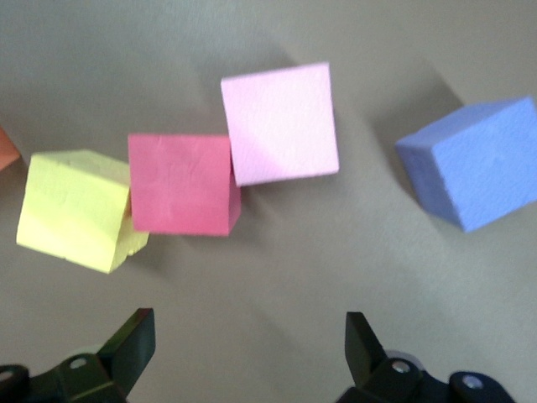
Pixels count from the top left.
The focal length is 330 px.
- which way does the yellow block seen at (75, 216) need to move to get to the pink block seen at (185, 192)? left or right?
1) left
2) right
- 2)
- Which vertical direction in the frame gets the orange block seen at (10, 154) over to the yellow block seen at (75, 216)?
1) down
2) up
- 1)
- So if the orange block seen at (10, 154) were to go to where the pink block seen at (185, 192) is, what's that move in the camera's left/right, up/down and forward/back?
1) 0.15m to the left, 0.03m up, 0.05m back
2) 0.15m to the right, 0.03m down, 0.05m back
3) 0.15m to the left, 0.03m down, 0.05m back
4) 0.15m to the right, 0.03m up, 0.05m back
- 2)
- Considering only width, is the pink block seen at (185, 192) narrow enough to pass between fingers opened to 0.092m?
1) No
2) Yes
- 2)
